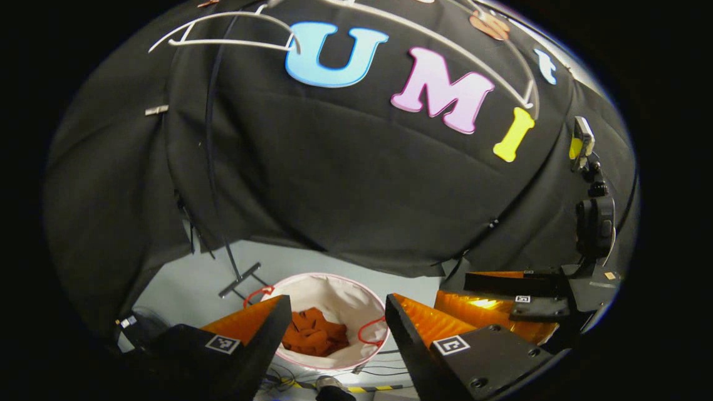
I'm wondering how far the surface at [219, 141] is from the grey floor located at [189, 280].
[A] 811.6 cm [B] 383.3 cm [C] 85.5 cm [D] 181.0 cm
-> [C] 85.5 cm
How far from the camera would you say the grey floor located at [189, 280] is?
[A] 72.4 cm [B] 37.3 cm [C] 140.3 cm
-> [A] 72.4 cm
How do the surface at [329, 94] and the surface at [295, 205] compare, which is closer to the camera?
[A] the surface at [295, 205] [B] the surface at [329, 94]
-> [B] the surface at [329, 94]
At what distance from the camera does the surface at [219, 141] appear?
[A] 65.6 cm [B] 32.4 cm [C] 269.6 cm [D] 133.0 cm
-> [A] 65.6 cm
what depth is the surface at [194, 317] at
[A] 35.6 cm [B] 91.5 cm [C] 57.1 cm [D] 146.7 cm
-> [C] 57.1 cm
What's the depth to the surface at [407, 282]?
[A] 117.6 cm [B] 54.5 cm
-> [A] 117.6 cm
What's the distance from my viewpoint to the surface at [326, 77]?
[A] 167.0 cm [B] 94.9 cm [C] 53.9 cm [D] 30.6 cm
-> [C] 53.9 cm
The surface at [452, 147] — depth?
[A] 141.7 cm [B] 97.2 cm [C] 206.6 cm [D] 66.7 cm
-> [D] 66.7 cm
